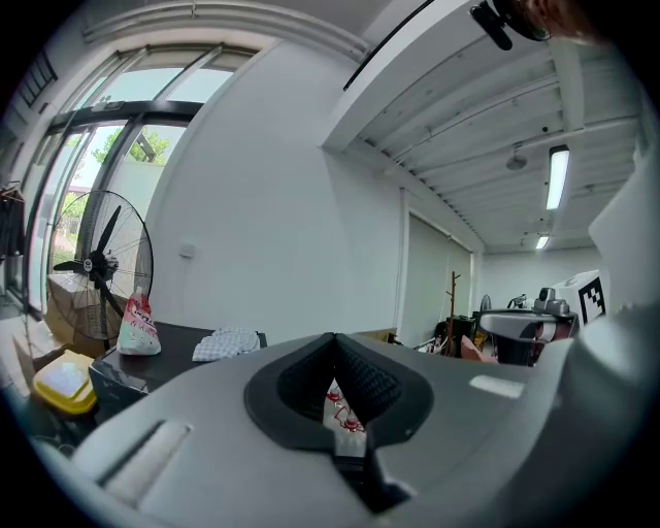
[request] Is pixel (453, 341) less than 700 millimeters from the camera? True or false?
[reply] false
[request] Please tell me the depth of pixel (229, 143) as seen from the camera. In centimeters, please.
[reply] 85.0 centimeters
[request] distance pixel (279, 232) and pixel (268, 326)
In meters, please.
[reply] 0.653 meters
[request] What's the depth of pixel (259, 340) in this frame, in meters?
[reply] 0.579 meters
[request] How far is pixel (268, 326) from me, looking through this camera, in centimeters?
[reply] 96.8 centimeters
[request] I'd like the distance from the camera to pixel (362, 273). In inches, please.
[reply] 54.1 inches
